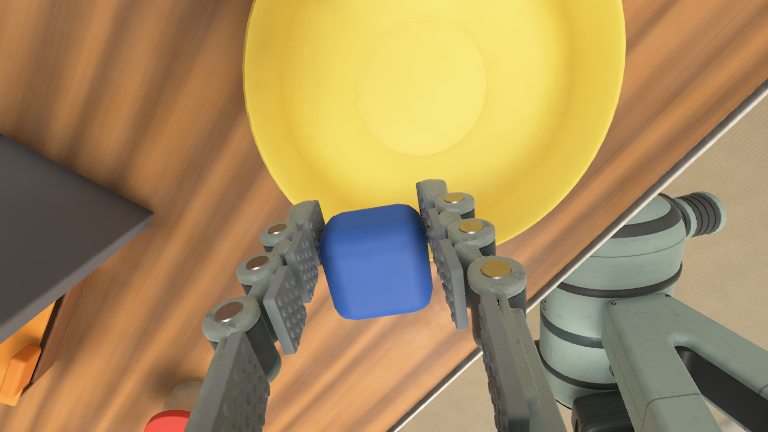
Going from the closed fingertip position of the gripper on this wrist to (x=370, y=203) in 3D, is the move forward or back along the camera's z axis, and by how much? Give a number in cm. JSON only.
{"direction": "forward", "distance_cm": 17.5}

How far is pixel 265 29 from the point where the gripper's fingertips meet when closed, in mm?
170

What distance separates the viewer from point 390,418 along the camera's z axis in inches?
19.88

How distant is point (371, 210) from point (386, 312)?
4.5 centimetres

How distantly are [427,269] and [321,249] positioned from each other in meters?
0.045

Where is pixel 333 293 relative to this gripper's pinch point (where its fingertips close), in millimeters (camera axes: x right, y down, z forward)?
(-16, 27, 0)

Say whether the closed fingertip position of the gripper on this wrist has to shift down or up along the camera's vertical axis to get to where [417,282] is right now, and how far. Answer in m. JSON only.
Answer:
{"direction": "down", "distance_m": 0.021}

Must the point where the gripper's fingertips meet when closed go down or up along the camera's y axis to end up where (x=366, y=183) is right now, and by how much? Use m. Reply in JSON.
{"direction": "up", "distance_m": 0.036}

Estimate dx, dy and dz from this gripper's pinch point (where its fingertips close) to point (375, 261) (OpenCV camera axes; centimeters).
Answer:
(0.2, 1.2, -1.0)

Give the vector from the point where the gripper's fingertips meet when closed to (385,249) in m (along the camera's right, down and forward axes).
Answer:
(0.006, 0.007, -0.012)

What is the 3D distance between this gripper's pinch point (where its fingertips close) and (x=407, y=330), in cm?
31.6

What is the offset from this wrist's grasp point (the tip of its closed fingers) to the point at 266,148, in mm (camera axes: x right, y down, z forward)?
(-81, -56, 108)

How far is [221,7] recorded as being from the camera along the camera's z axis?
0.280m

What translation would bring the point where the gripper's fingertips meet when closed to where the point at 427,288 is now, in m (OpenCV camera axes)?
(0.024, 0.025, 0.000)

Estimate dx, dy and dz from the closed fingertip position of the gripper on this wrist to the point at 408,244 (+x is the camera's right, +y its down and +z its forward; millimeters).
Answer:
(15, 5, -12)

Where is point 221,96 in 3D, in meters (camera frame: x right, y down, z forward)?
(-0.144, -0.106, 0.309)

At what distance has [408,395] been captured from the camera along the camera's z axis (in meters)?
0.484

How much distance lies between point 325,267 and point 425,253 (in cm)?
4.2

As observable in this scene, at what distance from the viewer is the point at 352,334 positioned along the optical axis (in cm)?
43.4

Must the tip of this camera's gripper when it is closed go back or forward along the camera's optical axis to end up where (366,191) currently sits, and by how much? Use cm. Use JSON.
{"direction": "forward", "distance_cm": 17.6}
